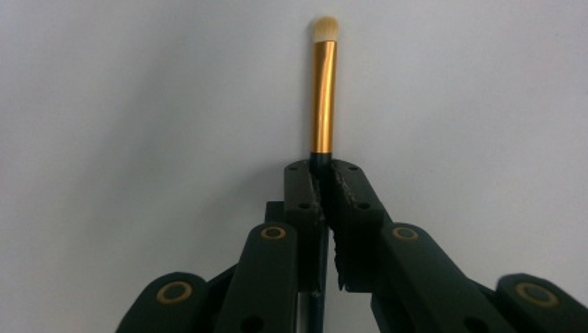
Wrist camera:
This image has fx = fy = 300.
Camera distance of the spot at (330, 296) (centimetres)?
11.4
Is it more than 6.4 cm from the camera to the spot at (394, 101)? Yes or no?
Yes.
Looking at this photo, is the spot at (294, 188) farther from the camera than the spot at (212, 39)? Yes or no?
No.
